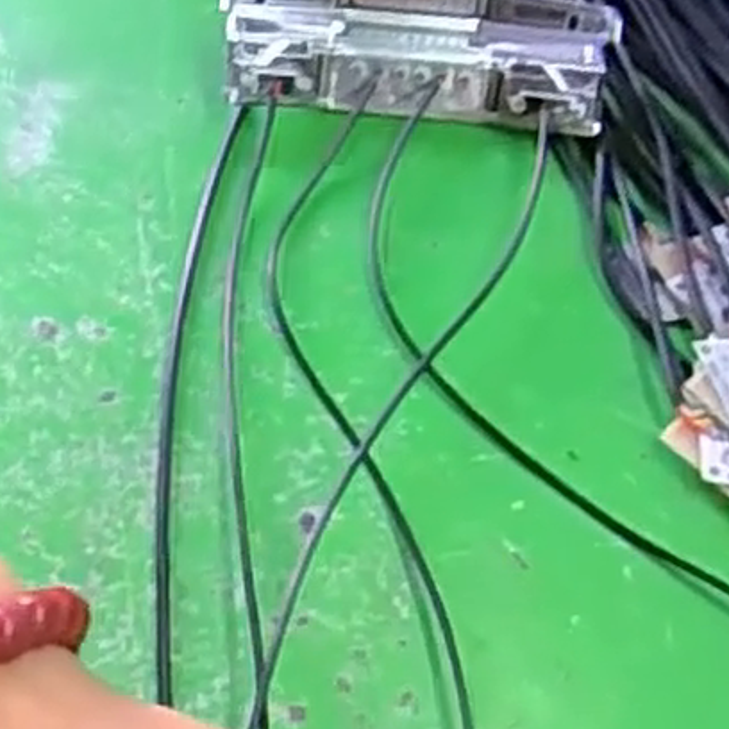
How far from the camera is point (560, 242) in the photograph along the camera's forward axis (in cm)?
32.9

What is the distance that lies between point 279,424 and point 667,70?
15.3 centimetres

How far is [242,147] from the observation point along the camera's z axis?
1.082ft

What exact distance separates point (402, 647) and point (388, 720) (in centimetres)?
1.6

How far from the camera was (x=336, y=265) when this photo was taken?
32.0 centimetres

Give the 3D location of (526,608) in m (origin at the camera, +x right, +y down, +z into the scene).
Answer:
(0.033, 0.050, 0.279)

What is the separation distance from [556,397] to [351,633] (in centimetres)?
7.5

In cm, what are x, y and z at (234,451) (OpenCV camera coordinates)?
(-2.9, 1.9, 28.8)

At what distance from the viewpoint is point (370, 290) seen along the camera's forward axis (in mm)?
317

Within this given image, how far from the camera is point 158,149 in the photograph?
328 mm

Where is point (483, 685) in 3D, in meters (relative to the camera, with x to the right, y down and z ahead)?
(0.023, 0.064, 0.269)

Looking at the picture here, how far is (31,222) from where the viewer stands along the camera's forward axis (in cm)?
31.6

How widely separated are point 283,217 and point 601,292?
79 millimetres

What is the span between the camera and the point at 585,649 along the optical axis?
276 millimetres

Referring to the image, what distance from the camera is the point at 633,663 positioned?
0.276 m

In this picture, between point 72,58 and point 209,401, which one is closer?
point 209,401

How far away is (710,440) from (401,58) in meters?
0.126

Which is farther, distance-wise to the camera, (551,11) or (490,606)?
(551,11)

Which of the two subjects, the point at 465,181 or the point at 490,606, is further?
the point at 465,181

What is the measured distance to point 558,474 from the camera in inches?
11.67

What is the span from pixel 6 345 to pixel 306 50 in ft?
0.367
